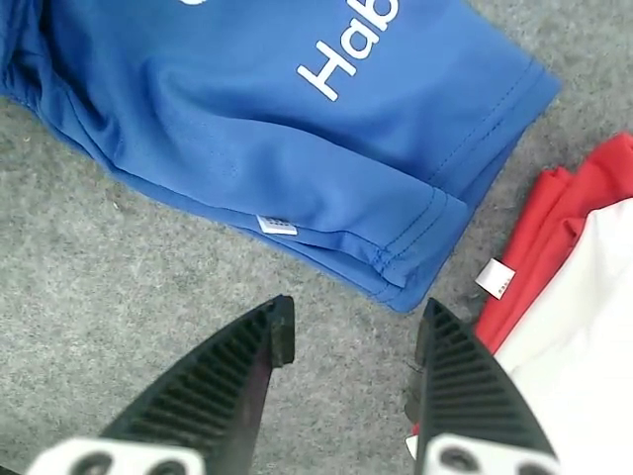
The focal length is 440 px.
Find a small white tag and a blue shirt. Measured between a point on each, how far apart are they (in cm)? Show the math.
Small white tag: pixel (493, 279), depth ≈ 21.2 cm
Blue shirt: pixel (361, 123), depth ≈ 18.7 cm
Offset across the image ≈ 9.4 cm
Depth offset = 21.2 − 18.7 = 2.5 cm
Straight-line distance = √(offset across the image² + depth offset²) = √(9.4² + 2.5²) = 9.7 cm
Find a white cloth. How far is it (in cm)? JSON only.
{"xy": [566, 355], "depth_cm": 17.0}
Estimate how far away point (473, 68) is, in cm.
18.7
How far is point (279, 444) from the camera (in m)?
0.25
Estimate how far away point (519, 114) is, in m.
0.19
